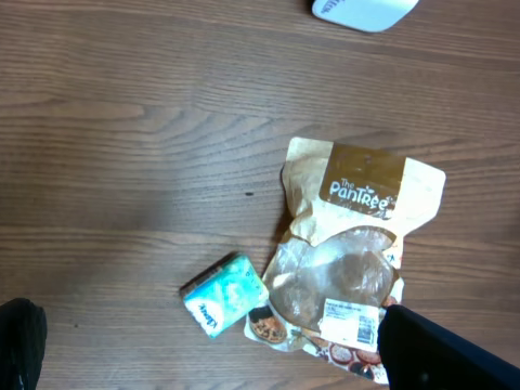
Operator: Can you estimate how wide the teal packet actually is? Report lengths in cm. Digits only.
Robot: 7.3
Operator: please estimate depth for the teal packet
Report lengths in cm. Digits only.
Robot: 34.2
